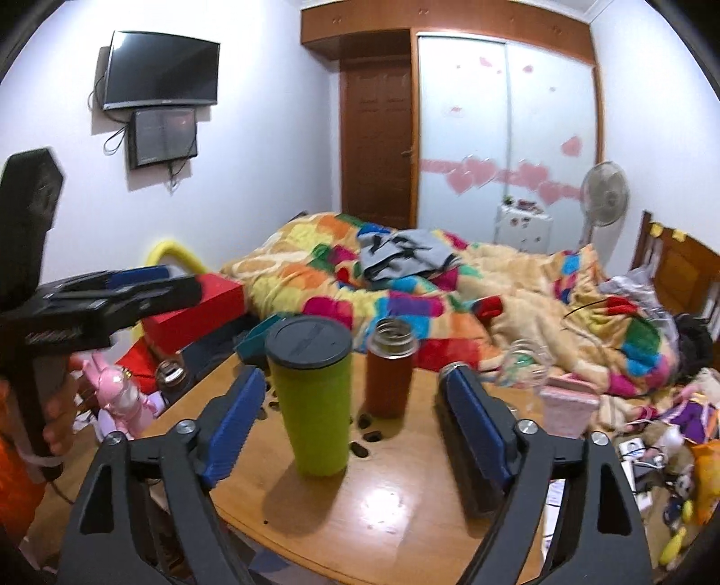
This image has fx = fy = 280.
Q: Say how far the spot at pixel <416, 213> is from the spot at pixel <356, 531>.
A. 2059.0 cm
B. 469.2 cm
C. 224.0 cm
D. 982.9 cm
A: C.
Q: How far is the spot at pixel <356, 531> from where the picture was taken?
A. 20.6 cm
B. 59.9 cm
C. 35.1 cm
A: A.
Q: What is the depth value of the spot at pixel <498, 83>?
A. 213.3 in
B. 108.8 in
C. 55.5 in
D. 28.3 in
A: C.
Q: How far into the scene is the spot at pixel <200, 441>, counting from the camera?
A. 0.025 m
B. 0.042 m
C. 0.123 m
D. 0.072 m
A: D.
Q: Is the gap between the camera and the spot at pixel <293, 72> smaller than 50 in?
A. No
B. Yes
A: A.
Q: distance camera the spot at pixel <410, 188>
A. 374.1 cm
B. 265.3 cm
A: B.
